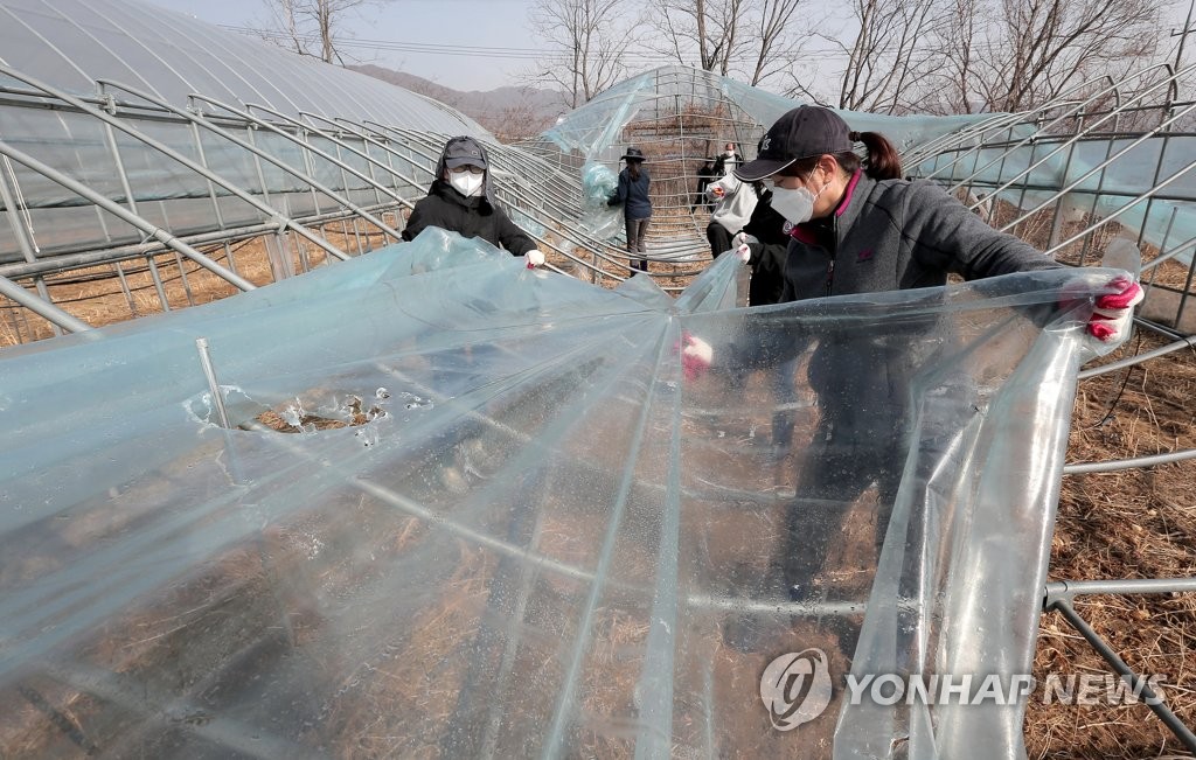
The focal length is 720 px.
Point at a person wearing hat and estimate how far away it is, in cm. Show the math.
Position in the image: (867, 259)
Edges: (835, 593), (885, 138)
Size in pixels = sqrt((885 - 835)^2 + (593 - 138)^2) = 458 px
True size ≈ 97.4 cm
Depth = focal length * true size / size in pixels = 720 * 97.4 / 458 = 153.1 cm
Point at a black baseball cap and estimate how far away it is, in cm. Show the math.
Position in the image: (797, 141)
Edges: (735, 172), (842, 119)
Size in pixels = sqrt((842 - 735)^2 + (172 - 119)^2) = 119 px
True size ≈ 26.4 cm
Depth = focal length * true size / size in pixels = 720 * 26.4 / 119 = 159.7 cm
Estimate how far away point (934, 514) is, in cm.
124.2
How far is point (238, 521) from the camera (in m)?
1.047
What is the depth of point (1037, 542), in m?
1.180
